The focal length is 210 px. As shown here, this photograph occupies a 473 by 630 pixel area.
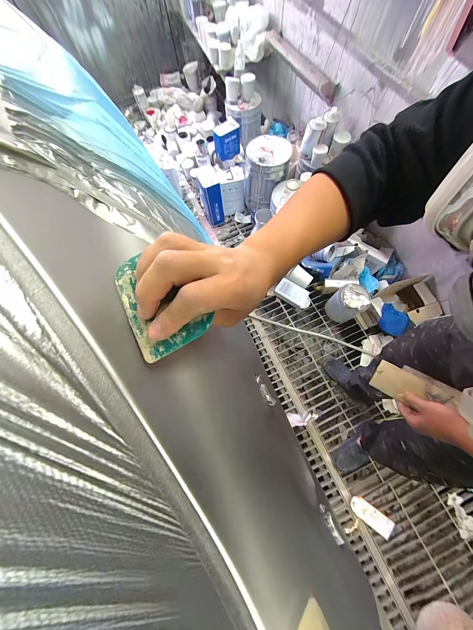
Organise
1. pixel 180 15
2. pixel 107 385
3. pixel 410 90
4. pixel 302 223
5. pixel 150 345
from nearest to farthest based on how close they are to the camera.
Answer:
pixel 107 385
pixel 150 345
pixel 302 223
pixel 410 90
pixel 180 15

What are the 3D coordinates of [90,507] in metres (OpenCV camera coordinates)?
(-0.069, 0.091, 0.098)

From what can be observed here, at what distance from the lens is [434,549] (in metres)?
0.883

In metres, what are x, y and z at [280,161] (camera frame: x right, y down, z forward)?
(0.222, -0.777, 1.038)

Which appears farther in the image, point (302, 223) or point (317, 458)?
point (317, 458)

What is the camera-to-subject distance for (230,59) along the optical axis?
1.207 metres

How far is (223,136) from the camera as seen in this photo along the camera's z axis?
51.58 inches

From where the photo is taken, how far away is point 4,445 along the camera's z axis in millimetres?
85

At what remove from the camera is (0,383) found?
9.4 cm

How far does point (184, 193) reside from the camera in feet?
5.013

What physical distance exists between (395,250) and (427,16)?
805 millimetres

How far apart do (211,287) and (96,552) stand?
5.70 inches

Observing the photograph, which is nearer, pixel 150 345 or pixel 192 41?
pixel 150 345

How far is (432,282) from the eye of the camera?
1.076m

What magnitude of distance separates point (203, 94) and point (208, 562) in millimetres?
2326

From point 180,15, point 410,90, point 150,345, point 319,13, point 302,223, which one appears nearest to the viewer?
point 150,345

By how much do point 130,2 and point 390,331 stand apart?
2.292 meters

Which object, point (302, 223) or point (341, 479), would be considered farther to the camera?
point (341, 479)

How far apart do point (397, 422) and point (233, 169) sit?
150.9cm

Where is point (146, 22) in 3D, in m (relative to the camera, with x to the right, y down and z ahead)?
(-0.540, -1.753, 1.233)

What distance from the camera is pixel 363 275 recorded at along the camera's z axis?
3.737 ft

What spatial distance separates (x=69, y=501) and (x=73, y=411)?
3.9 cm

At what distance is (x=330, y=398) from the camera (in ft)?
3.664
